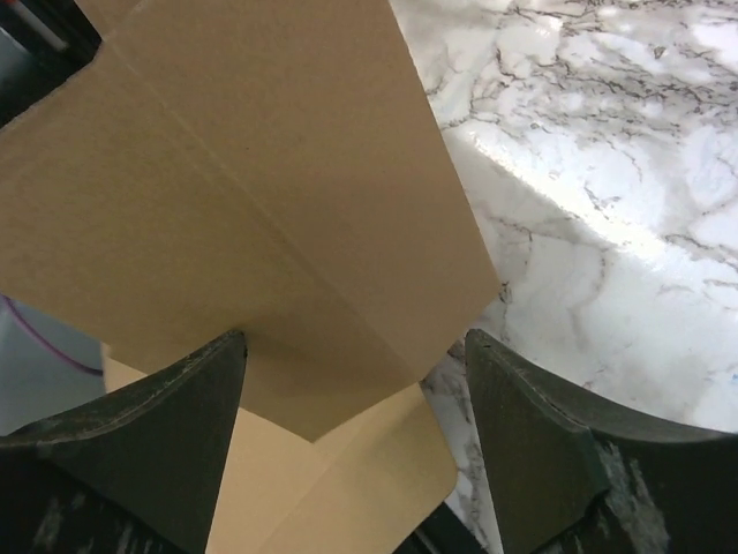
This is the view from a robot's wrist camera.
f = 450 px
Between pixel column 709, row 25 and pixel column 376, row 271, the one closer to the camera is pixel column 376, row 271.
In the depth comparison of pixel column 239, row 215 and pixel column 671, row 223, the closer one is pixel column 239, row 215.
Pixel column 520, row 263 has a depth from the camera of 26.7 cm.
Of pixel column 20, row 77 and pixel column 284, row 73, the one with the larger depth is pixel column 20, row 77.
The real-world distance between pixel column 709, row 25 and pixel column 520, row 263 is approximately 15.0 cm.
